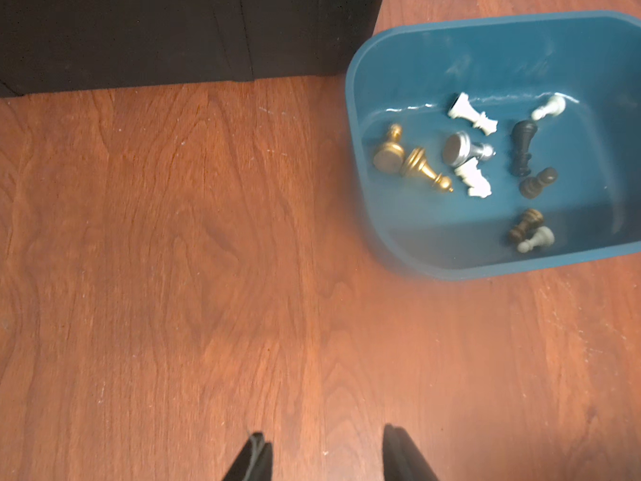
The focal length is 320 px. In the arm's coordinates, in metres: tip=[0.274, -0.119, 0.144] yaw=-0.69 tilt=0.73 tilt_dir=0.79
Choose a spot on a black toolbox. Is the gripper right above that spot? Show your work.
Black toolbox: pixel (129, 31)
Where the gripper would land: (317, 382)
Error right in the picture ≈ -0.127 m
Error up in the picture ≈ 0.212 m
Picture right, in the arm's axes = (cos(yaw), sin(yaw)) = (cos(-0.69), sin(-0.69)) = (0.771, -0.637)
Picture up, in the arm's axes = (-sin(yaw), cos(yaw)) = (0.637, 0.771)
Move = error right × picture right + error up × picture up = -0.127 × (0.771, -0.637) + 0.212 × (0.637, 0.771) = (0.037, 0.244) m
Target = tip + move = (0.274, -0.119) + (0.037, 0.244) = (0.311, 0.125) m
Distance to move = √(0.037² + 0.244²) = 0.247 m
Lined up (within 0.02 m)? 0.247 ≥ 0.02, so no
